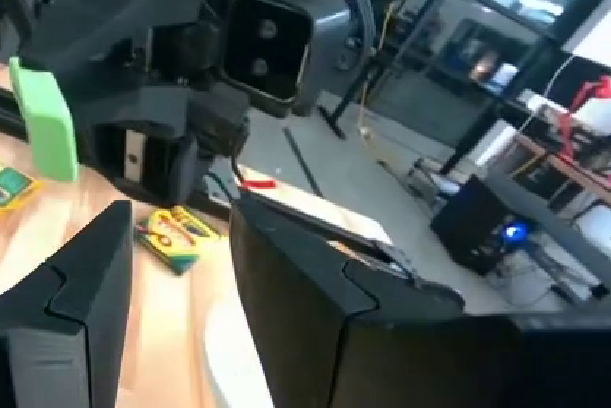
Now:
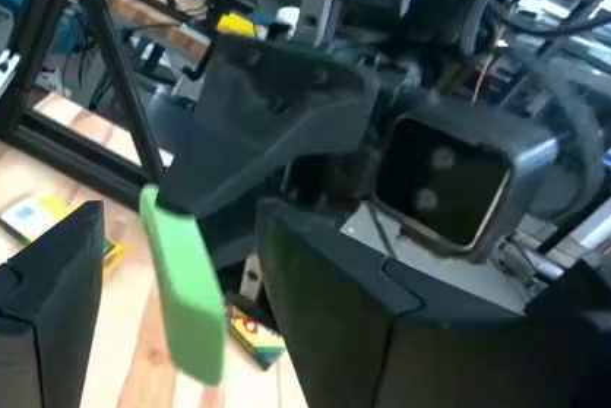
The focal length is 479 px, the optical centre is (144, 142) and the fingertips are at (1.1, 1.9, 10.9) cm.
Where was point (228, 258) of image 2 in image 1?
[94, 117]
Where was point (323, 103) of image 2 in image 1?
out of view
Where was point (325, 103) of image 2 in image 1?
out of view
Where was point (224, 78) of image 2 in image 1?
out of view
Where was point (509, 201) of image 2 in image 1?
[314, 56]
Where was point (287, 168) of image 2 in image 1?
[147, 51]
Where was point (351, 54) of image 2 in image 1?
out of view
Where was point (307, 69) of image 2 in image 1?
out of view
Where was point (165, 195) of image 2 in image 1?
[27, 56]
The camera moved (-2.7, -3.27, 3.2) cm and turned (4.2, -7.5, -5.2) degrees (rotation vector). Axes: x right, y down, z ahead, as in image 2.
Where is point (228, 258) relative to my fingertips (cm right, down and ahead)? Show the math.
In image 1: (94, 117)
Lens distortion: small
With the camera's turn undone = (94, 117) rotated by (-4.2, 7.5, 5.2) degrees = (158, 151)
Disparity in y = 151 - 258 = -107 px
Pixels from centre = 151 - 142 = 9 px
Depth = (focal length * move down - pixels from centre * move ahead) / disparity = (479 * (-3.27) - 9 * 3.2) / (-107) = (-1566.33 - 28.8) / (-107) = -1595.13 / (-107) = 14.9 cm
Right of the camera = (x - centre x) * depth / focal length = (228 - 144) * 14.9 / 479 = 2.6 cm
Down from the camera = (y - centre y) * depth / focal length = (258 - 142) * 14.9 / 479 = 3.6 cm
Offset = (right, down, depth) - fingertips = (2.6, 3.6, 14.9) - (1.1, 1.9, 10.9) = (1.5, 1.7, 4.0) cm
If I closed now, would that point be between the fingertips? no
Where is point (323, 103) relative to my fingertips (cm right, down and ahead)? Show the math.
In image 1: out of view, so can't triangulate
Depth ≈ 15.4 cm
Right of the camera = (x - centre x) * depth / focal length = (323 - 144) * 15.4 / 479 = 5.8 cm
Down from the camera = (y - centre y) * depth / focal length = (103 - 142) * 15.4 / 479 = -1.3 cm
Offset = (right, down, depth) - fingertips = (5.8, -1.3, 15.4) - (1.1, 1.9, 10.9) = (4.7, -3.2, 4.5) cm
If I closed now, would that point be between the fingertips? no
